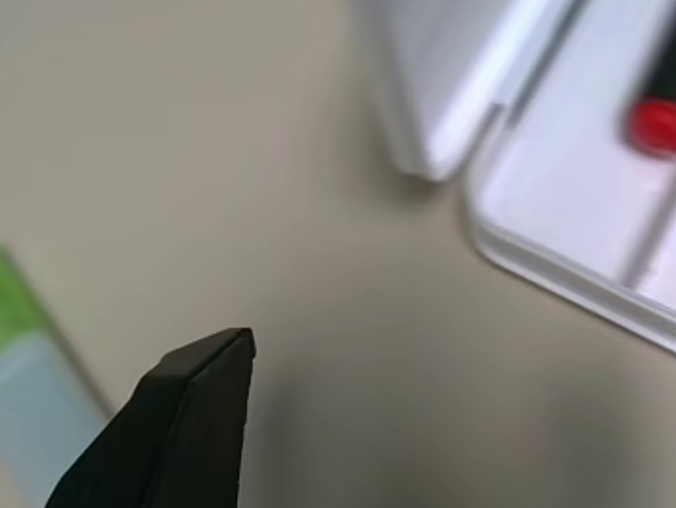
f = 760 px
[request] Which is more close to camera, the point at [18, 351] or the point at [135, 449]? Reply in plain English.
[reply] It looks like the point at [135, 449] is nearer.
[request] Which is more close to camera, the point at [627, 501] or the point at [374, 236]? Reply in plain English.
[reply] It looks like the point at [627, 501] is nearer.
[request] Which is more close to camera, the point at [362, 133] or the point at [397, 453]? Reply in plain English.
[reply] It looks like the point at [397, 453] is nearer.
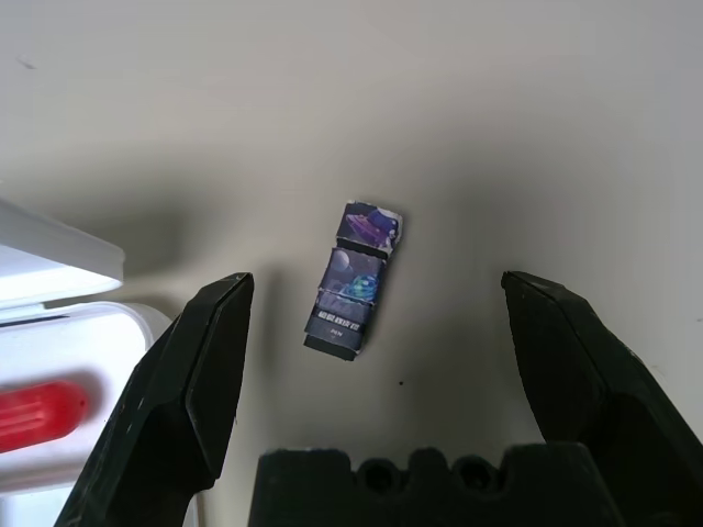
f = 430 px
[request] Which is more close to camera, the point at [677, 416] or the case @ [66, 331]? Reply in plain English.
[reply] It looks like the point at [677, 416] is nearer.
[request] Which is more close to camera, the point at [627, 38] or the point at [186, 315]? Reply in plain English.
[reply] It looks like the point at [186, 315] is nearer.
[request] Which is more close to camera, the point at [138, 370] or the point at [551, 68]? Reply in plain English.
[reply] It looks like the point at [138, 370] is nearer.
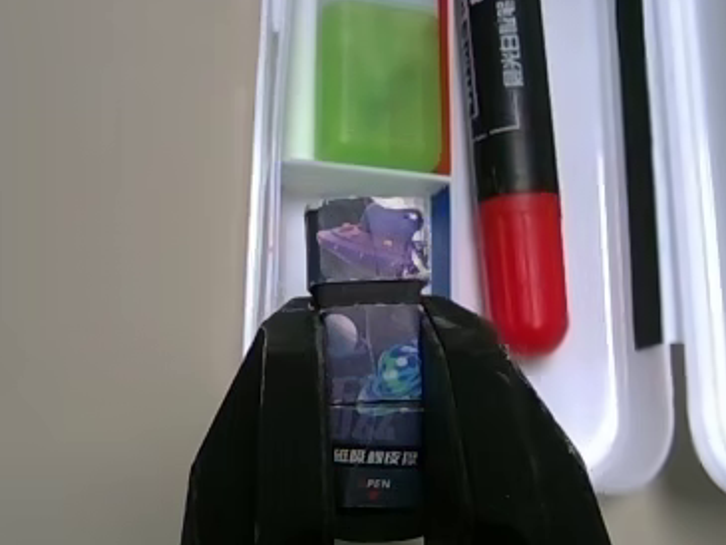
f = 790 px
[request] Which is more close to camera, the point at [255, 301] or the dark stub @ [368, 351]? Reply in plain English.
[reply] It looks like the dark stub @ [368, 351] is nearer.
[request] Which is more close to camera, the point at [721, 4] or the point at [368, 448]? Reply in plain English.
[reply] It looks like the point at [368, 448] is nearer.
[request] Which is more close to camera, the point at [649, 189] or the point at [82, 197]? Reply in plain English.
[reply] It looks like the point at [82, 197] is nearer.
